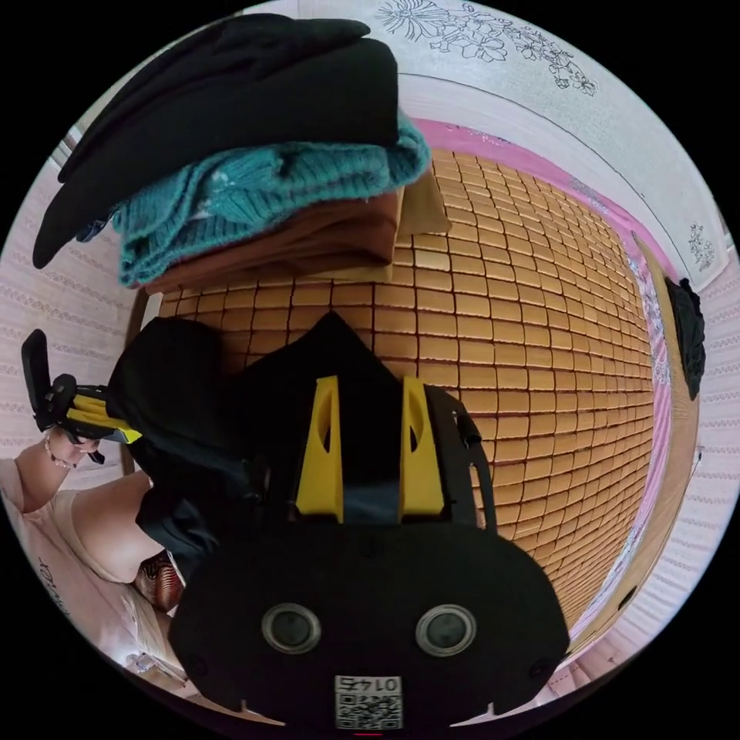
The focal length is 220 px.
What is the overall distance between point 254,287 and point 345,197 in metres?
0.13

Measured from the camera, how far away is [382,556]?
4.2 cm

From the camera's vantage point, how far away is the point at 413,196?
153mm

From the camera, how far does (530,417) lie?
0.532ft

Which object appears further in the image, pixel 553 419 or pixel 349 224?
pixel 553 419

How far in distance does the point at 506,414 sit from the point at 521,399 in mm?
20

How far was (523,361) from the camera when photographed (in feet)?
0.55

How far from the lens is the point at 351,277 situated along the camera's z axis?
0.17 meters

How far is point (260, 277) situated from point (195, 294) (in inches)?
3.67

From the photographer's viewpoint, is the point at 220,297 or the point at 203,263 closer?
the point at 203,263

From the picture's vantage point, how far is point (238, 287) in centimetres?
17.7

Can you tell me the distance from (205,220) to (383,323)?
0.507 feet

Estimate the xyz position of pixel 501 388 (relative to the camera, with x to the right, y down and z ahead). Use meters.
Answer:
(0.111, 0.009, 0.166)

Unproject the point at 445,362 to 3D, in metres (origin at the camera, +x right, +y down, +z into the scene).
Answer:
(0.060, -0.012, 0.169)

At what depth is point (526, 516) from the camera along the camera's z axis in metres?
0.15

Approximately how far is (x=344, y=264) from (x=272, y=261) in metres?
0.06

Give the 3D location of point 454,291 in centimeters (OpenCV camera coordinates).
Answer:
(7.4, -7.6, 17.6)

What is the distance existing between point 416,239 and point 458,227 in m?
0.05

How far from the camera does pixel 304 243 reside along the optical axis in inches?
4.98

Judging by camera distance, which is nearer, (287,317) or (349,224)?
(349,224)

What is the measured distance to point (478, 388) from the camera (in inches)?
6.55
